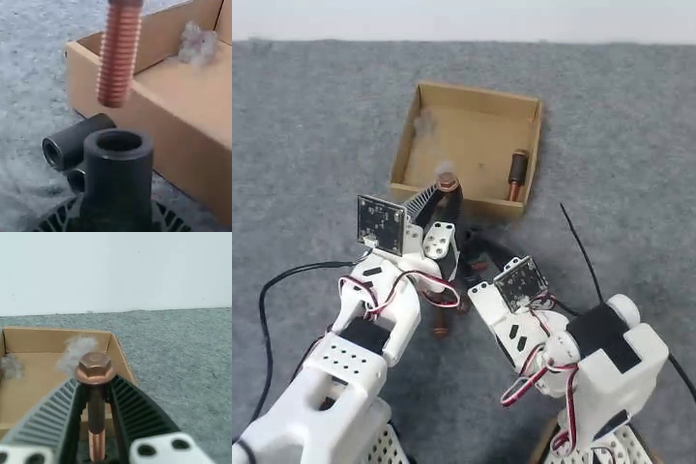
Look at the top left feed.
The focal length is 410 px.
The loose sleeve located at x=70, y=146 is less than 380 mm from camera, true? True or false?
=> True.
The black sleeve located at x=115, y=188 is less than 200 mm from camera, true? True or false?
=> True.
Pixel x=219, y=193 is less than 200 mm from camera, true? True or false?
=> True.
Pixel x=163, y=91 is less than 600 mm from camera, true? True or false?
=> True.
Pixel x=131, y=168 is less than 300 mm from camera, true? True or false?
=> True.
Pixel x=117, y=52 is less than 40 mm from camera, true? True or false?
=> False.
